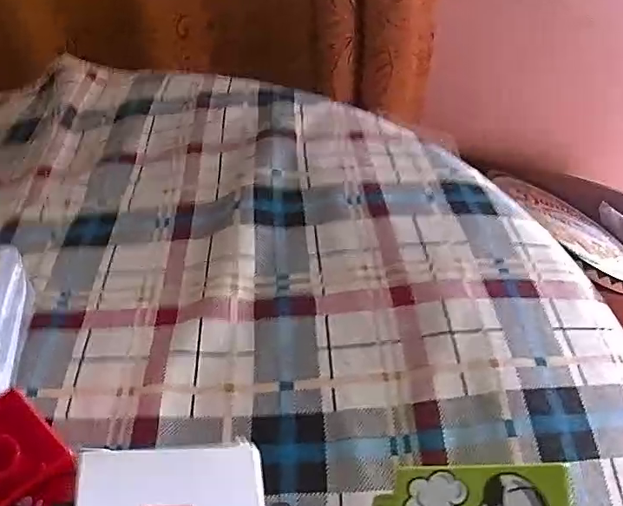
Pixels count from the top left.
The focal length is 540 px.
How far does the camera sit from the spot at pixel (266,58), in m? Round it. 0.59 m.
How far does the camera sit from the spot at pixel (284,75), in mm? 592 mm.
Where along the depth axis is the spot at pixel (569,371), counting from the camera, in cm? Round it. 15 cm.
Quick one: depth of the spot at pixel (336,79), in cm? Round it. 56 cm.
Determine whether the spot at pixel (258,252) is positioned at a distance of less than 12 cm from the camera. Nope.
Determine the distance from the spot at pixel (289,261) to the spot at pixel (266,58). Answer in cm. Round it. 46 cm.
